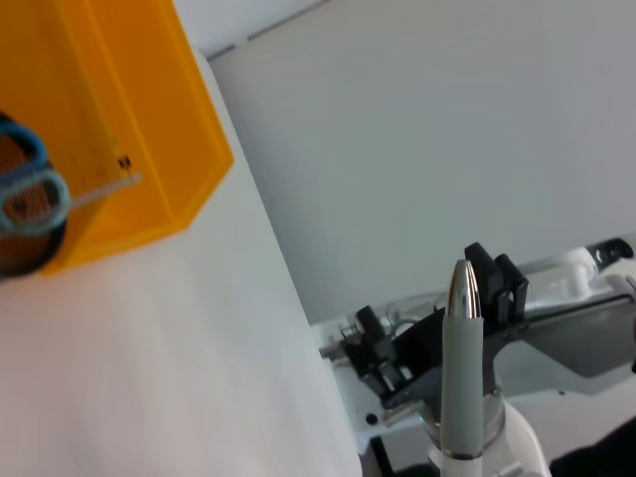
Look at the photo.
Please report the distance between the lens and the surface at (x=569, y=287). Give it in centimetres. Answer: 178.8 centimetres
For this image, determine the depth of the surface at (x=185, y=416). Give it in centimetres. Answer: 49.5 centimetres
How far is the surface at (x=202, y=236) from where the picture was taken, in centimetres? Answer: 61.6 centimetres
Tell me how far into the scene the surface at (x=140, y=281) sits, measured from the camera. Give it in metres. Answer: 0.499 metres
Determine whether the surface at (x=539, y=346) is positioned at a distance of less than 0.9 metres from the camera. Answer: no
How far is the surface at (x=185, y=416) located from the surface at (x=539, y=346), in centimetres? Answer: 166.0 centimetres
